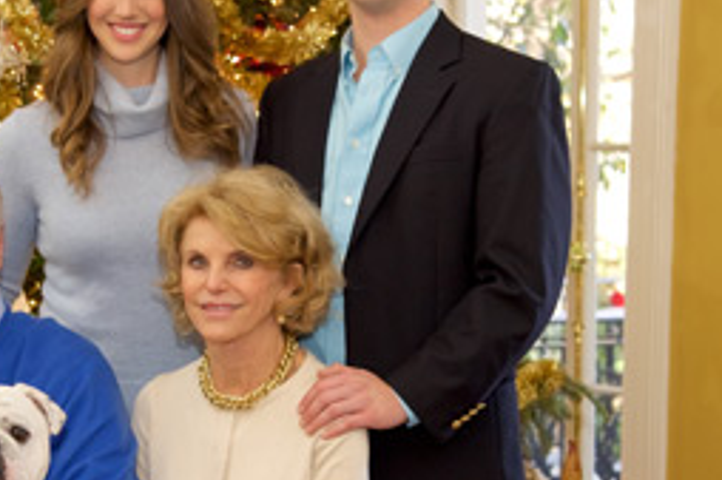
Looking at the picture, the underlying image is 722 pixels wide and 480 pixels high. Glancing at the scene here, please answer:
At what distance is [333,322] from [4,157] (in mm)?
645

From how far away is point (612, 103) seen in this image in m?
5.15

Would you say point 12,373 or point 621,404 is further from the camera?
point 621,404

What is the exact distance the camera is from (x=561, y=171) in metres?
2.69

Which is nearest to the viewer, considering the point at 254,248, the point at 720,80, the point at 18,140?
the point at 254,248

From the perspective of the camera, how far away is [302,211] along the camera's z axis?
2573 mm

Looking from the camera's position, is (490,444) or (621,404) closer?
(490,444)

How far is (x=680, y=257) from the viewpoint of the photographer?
4.80 m

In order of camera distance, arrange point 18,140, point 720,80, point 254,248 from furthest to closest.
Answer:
1. point 720,80
2. point 18,140
3. point 254,248

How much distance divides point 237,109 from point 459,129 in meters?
0.49

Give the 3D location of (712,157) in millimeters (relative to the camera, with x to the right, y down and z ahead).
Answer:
(879, -205, 4723)

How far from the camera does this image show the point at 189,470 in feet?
8.42

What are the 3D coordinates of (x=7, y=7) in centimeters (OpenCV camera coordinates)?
(-71, -47, 369)

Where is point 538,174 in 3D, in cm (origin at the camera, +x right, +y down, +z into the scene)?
(25, -9, 263)

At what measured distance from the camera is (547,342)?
17.6ft

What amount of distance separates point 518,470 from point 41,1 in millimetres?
1686

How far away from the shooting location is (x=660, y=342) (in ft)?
15.8

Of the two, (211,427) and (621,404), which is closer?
(211,427)

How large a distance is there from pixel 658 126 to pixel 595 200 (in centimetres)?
40

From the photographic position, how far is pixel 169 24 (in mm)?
2951

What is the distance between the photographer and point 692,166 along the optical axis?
15.7 ft

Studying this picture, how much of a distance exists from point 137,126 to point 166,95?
0.22 feet

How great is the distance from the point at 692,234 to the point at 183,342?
2.18 metres
